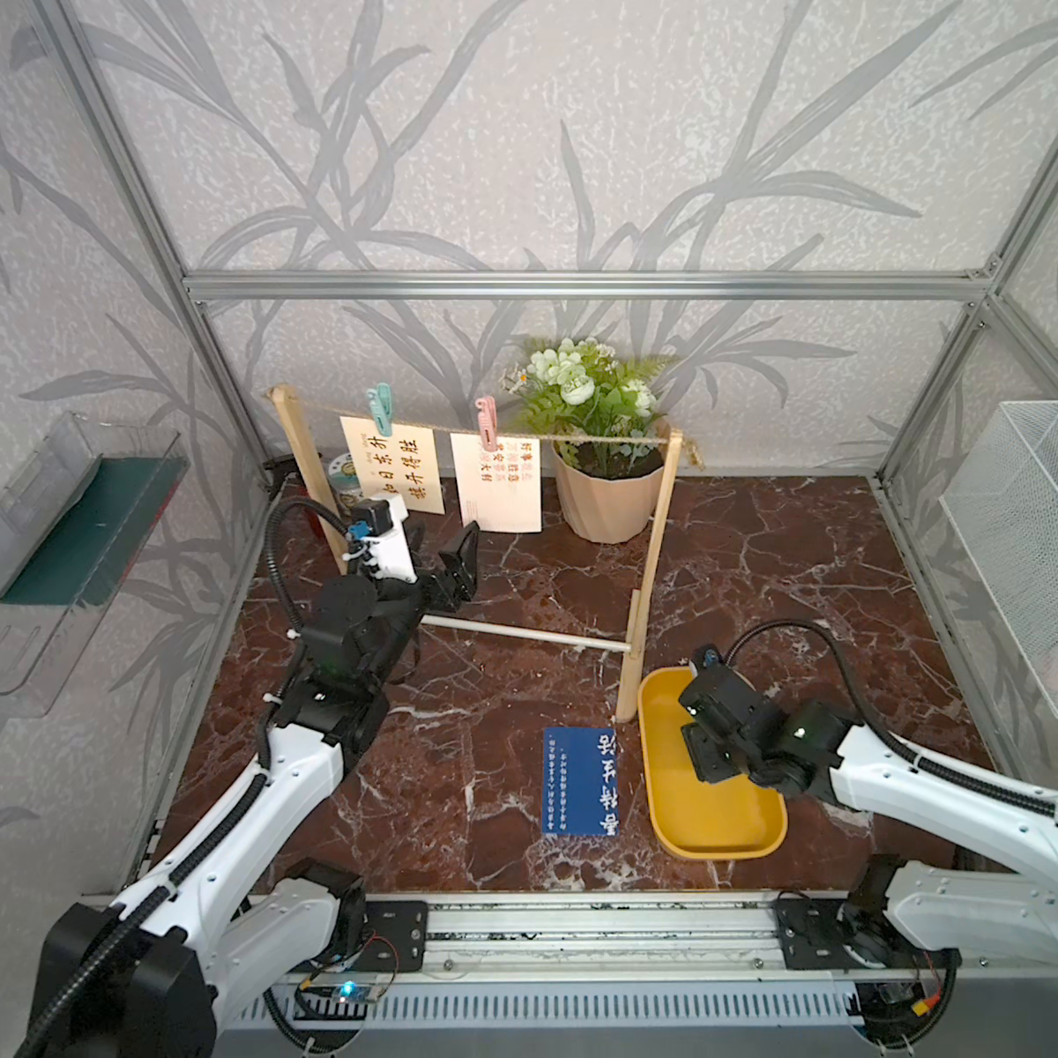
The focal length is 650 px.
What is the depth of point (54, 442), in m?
0.734
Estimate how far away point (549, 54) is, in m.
0.762
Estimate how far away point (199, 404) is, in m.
1.039
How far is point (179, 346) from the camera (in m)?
0.988
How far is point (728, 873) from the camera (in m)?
0.798
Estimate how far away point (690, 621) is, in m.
1.027
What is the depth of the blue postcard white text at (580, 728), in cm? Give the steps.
Actual size ~ 10.2 cm
Opposite edges: (543, 727), (616, 728)
Size in the image = sqrt((616 - 543)**2 + (728 - 727)**2) = 73 px
Depth = focal length * actual size / size in the image = 650 * 10.2 / 73 = 90.8 cm
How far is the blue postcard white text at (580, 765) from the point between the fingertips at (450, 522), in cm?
38.6
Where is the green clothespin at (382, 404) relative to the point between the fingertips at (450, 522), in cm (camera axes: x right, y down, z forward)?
-5.4, -11.7, -9.9
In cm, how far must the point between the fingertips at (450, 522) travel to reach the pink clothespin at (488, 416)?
16.1
